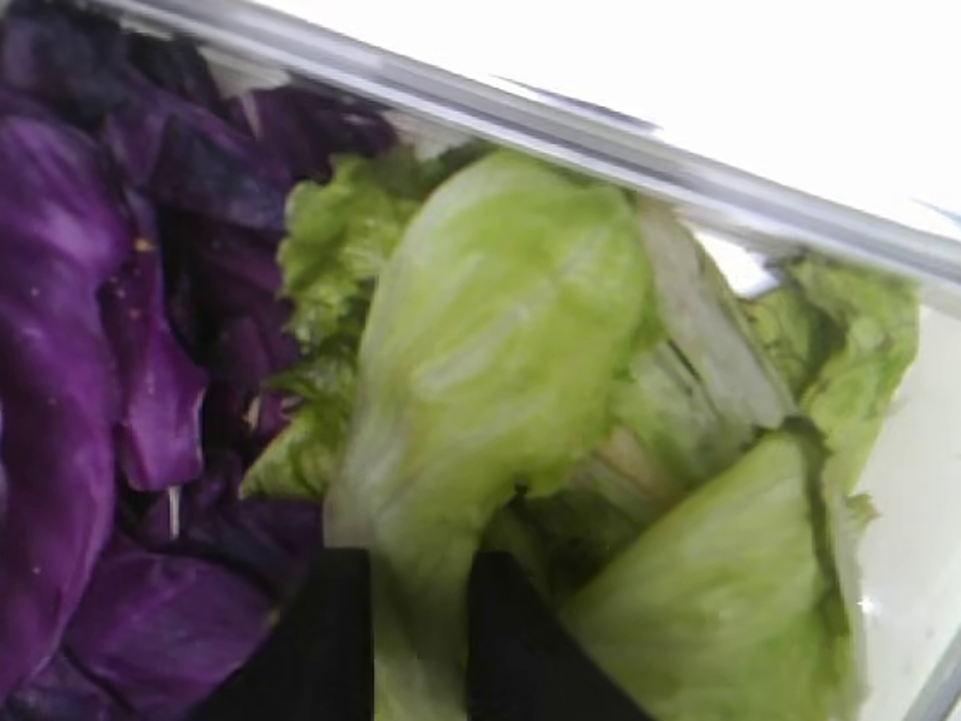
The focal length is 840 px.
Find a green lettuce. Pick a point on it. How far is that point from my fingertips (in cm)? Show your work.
Where the fingertips would meet: pixel (420, 618), depth ≈ 11.9 cm
Green lettuce: pixel (510, 304), depth ≈ 10.0 cm
Ahead = object depth - fingertip depth = 10.0 - 11.9 = -1.9 cm
Right of the fingertips ≈ 1.1 cm
Down from the fingertips ≈ -4.3 cm
Straight-line distance = sqrt(ahead^2 + right^2 + down^2) = sqrt((-1.9)^2 + 1.1^2 + (-4.3)^2) = 4.8 cm
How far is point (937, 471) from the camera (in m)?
0.14
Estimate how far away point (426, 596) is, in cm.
11.0
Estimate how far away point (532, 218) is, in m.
0.10
